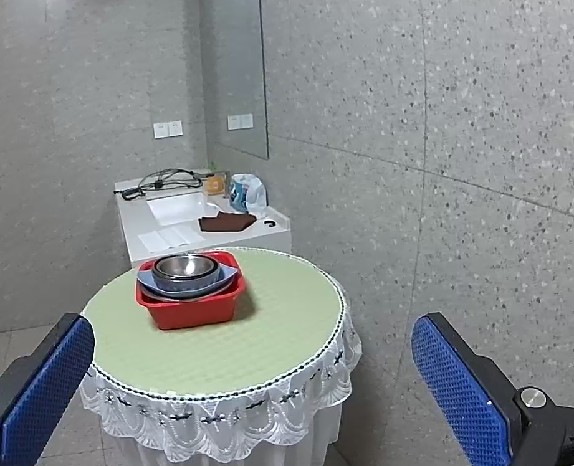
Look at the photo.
Operator: Please compute the straight-line distance between the white counter located at (184,225) and the red square basin located at (197,313). Report lengths in millimetres. A rough figure will do. Digits only.
Robot: 815
Operator: Please compute the straight-line distance between the steel bowl located at (182,266) and the round table located at (222,356). Report lengths in millimetres. A rough figure will do. Digits only.
Robot: 214
Operator: Please compute the straight-line distance between pixel (303,286) and the blue plate located at (225,281). Report lengths in millimetres. A rough figure will do. Digits only.
Robot: 214
Operator: Please compute the straight-line distance between pixel (237,390) and pixel (68,252). Report lengths in millimetres. A rough figure will do. Digits only.
Robot: 1914
